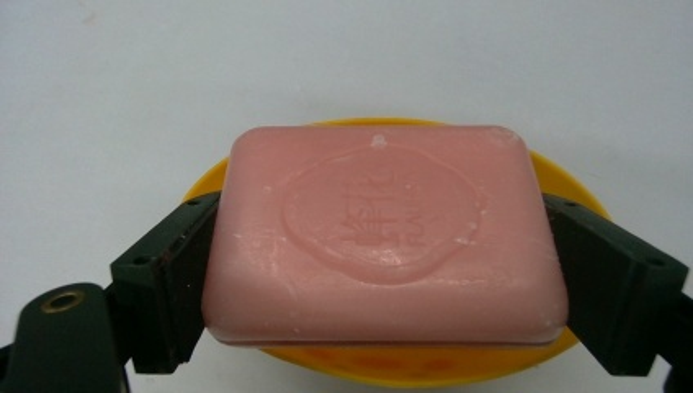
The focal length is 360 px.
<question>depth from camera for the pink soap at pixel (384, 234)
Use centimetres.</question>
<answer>7.3 cm.</answer>
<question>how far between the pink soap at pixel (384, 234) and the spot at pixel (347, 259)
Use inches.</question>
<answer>0.4 in.</answer>
